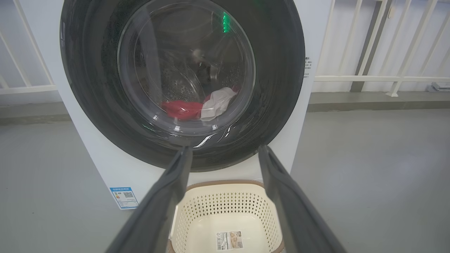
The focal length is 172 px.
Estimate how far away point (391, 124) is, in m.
1.114
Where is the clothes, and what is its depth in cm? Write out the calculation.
Location: (196, 107)
Endpoints: (162, 108), (200, 112)
Apparent span = sqrt((200 - 162)^2 + (112 - 108)^2) = 38 px
True span: about 11.4 cm
Depth = focal length * true span / apparent span = 172 * 11.4 / 38 = 51.6 cm
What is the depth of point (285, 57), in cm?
32.4
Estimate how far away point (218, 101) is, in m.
0.500
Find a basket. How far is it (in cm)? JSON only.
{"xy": [225, 207], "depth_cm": 58.5}
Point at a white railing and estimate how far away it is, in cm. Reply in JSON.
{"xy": [368, 77], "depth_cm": 125.0}
